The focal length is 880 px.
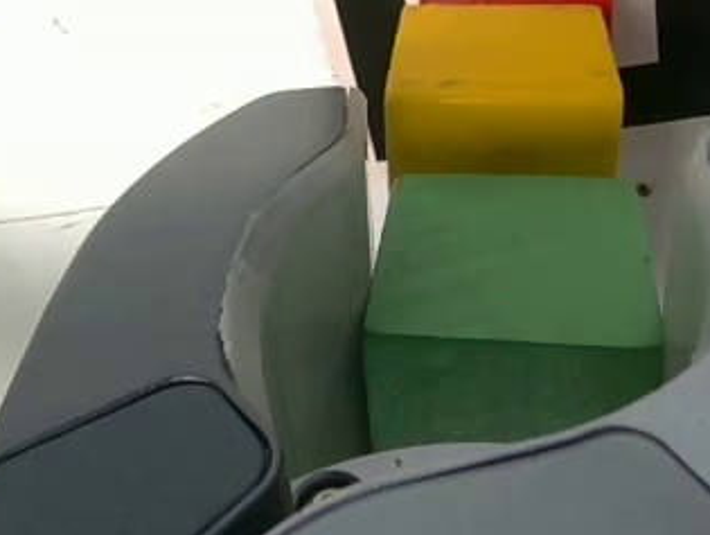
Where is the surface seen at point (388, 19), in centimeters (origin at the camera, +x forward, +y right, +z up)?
(22.4, 0.9, 6.4)

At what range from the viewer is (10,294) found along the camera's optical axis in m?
0.304

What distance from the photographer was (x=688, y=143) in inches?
9.33

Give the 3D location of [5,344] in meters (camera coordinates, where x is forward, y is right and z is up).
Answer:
(0.320, -0.125, -0.027)

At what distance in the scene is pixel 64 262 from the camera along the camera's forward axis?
0.291 meters

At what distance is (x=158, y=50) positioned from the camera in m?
0.237

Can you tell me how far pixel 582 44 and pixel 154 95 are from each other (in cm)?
13.9

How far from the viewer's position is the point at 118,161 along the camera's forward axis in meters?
0.263

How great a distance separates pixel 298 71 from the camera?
0.776 ft

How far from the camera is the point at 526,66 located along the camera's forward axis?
145 mm

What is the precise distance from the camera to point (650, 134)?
9.28 inches

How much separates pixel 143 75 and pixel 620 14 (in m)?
0.130

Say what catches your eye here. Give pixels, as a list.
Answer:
- yellow cube (503, 93)
- green cube (515, 305)
